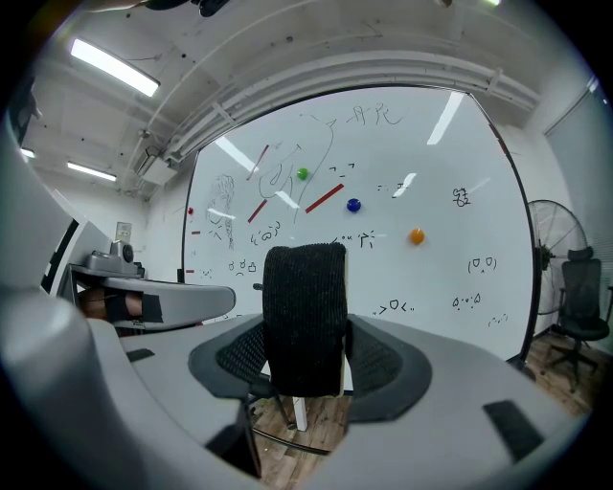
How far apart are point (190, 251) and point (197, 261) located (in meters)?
0.07

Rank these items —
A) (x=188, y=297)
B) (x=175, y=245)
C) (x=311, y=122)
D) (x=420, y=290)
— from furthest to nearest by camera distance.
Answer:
(x=175, y=245) > (x=311, y=122) > (x=420, y=290) > (x=188, y=297)

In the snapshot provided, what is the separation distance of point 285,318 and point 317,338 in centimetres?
2.5

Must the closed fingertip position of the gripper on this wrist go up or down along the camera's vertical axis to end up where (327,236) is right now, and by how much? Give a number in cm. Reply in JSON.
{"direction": "up", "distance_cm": 6.8}

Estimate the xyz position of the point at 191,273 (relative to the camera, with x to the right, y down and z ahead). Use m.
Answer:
(-0.453, 0.115, 0.463)

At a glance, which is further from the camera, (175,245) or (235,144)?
(175,245)

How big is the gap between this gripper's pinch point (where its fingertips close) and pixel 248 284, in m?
0.31

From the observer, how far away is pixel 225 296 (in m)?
0.12

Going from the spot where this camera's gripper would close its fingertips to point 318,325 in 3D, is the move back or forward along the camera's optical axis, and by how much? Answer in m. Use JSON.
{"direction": "back", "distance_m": 0.021}

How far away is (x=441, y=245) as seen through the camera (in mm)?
237

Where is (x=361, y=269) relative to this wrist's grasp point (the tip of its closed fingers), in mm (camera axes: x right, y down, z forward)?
(117, 0, 179)

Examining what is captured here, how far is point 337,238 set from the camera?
307 millimetres

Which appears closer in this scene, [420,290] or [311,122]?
[420,290]

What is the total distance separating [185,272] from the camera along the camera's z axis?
478 millimetres

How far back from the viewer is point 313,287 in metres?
0.09

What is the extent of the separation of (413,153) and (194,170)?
83.6 centimetres

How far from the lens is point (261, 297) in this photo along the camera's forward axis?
1.160 feet

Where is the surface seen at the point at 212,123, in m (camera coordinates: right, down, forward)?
(-1.262, -1.572, 1.358)

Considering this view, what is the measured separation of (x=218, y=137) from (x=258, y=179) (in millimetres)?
404

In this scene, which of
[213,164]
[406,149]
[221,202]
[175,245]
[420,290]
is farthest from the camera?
[175,245]

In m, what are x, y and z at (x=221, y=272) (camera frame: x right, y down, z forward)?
(-0.269, 0.089, 0.405)

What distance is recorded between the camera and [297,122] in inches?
14.79

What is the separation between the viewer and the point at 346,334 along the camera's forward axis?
0.305 ft

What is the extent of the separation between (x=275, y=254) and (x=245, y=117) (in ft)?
6.79

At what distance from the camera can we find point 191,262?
0.47m

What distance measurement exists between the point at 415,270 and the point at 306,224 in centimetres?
25.4
